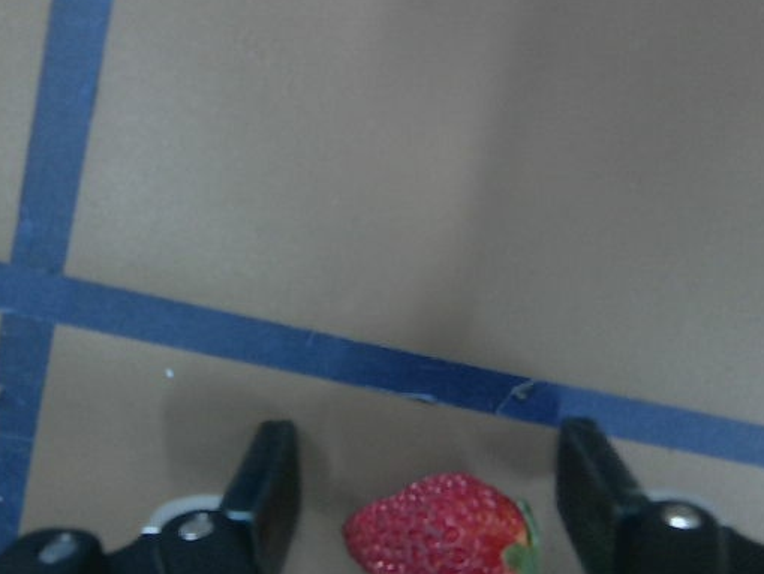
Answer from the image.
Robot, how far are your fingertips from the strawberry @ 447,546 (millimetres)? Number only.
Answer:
29
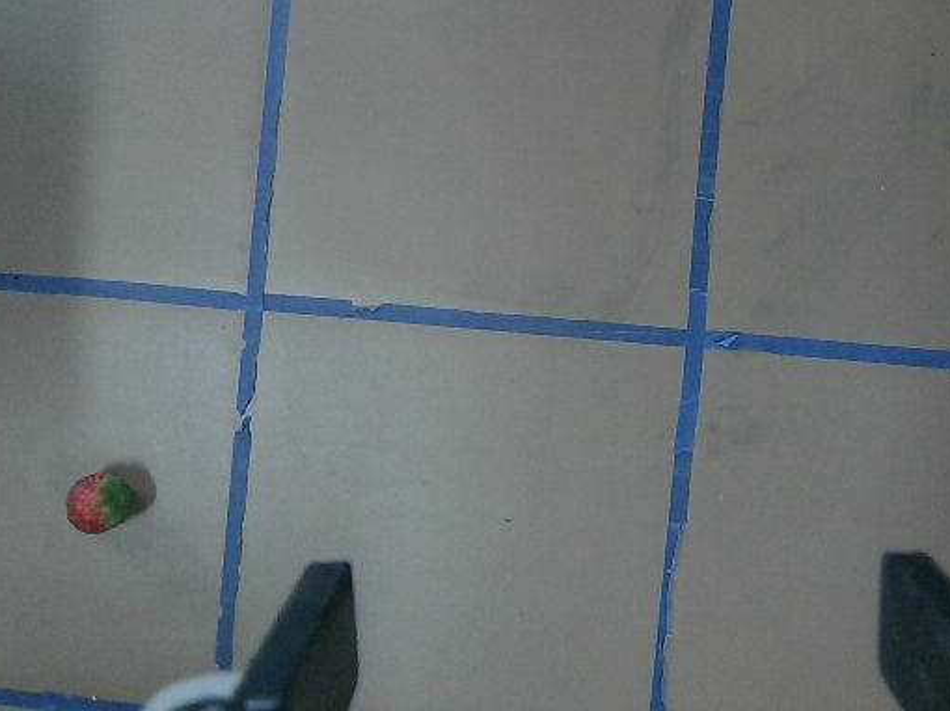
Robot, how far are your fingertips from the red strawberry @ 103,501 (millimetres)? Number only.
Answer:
393
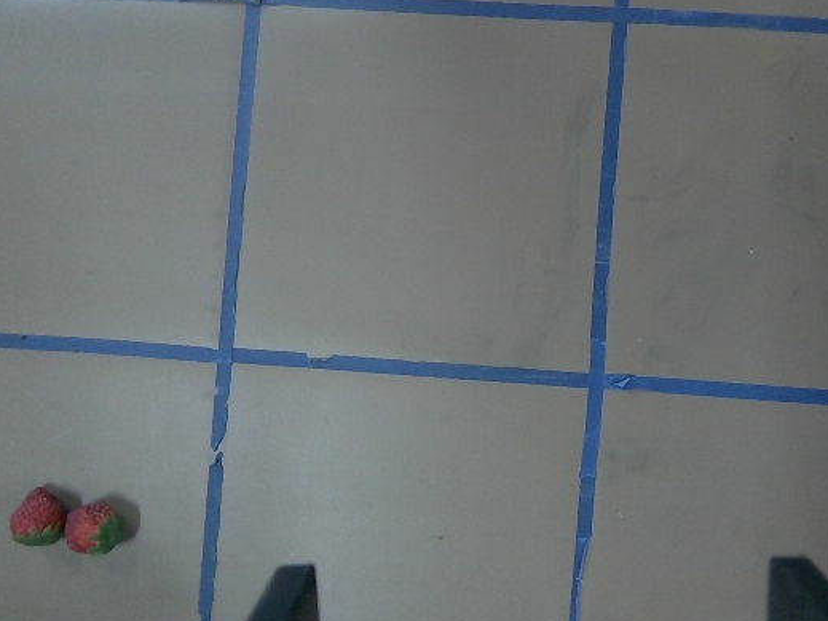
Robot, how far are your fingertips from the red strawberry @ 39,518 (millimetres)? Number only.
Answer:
432
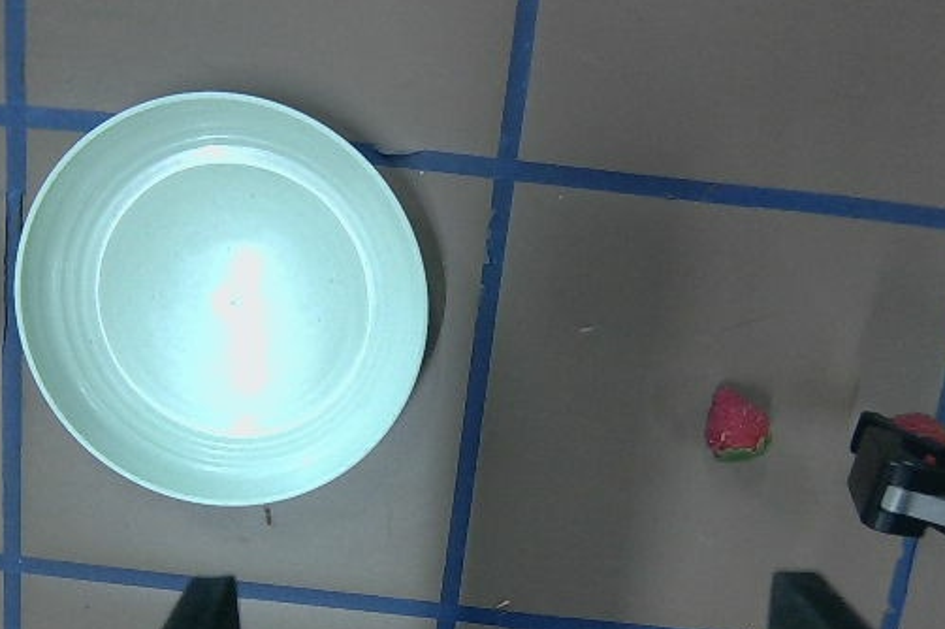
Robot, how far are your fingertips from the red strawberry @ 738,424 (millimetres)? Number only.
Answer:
301
